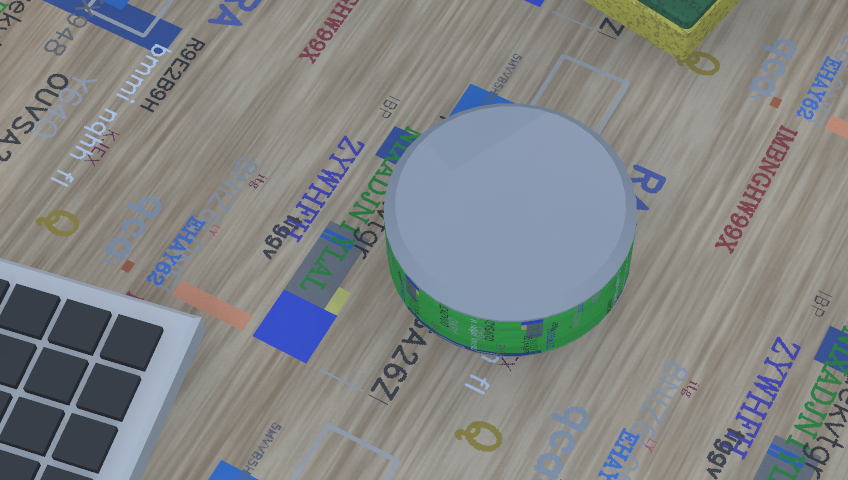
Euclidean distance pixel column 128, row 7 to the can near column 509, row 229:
191 millimeters.
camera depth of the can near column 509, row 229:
572 millimeters.
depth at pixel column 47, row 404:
569 millimeters.
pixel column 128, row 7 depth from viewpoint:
667 millimeters.
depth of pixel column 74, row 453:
557 millimeters.
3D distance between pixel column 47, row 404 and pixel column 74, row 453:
22 millimeters.
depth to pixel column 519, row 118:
594 millimeters.
